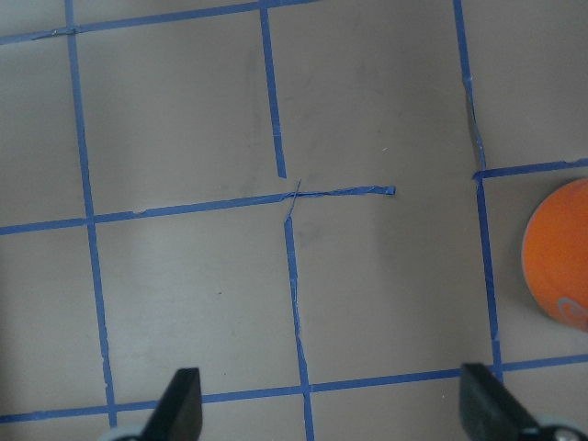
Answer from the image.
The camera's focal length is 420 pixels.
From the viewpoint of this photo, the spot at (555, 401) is 52.5 centimeters away.
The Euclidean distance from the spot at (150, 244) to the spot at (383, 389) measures 34.4 centimeters.
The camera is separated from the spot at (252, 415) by 53.5 centimeters.
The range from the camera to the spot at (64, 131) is 53.5 centimeters.
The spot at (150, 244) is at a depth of 53.5 centimeters.
